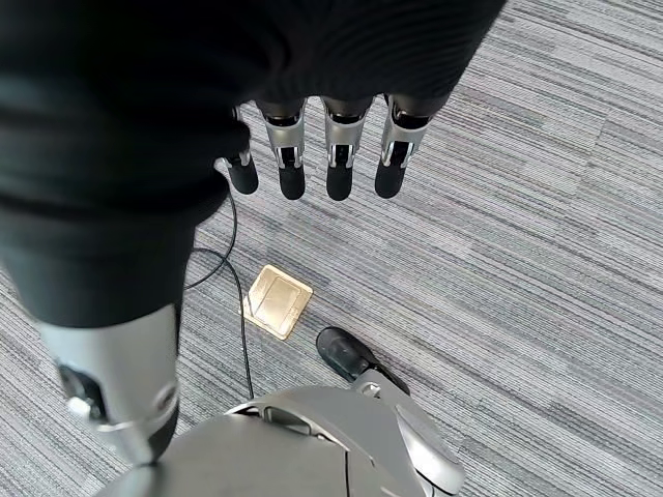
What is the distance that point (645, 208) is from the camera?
22.99 inches

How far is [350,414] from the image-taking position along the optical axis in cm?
20.0

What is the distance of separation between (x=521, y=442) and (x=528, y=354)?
0.484 feet

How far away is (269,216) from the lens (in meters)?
0.66

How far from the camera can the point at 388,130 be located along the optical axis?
0.441 ft

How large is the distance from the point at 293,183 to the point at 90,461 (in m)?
0.74

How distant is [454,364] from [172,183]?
0.61 metres

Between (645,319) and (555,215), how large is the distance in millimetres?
230

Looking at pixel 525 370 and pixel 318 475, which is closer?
pixel 318 475

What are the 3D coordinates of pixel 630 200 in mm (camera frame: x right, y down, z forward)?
(573, -113, 589)

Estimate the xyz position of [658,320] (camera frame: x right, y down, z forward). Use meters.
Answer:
(0.593, 0.100, 0.555)

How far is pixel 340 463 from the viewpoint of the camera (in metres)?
0.15

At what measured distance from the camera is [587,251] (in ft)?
1.92

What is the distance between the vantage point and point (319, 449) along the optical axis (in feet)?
0.51

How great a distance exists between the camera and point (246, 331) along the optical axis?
2.042 ft

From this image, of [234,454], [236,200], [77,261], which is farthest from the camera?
[236,200]

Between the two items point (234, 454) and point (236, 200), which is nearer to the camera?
point (234, 454)

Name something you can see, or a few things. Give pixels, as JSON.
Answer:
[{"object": "small brass floor plate", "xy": [276, 302]}]
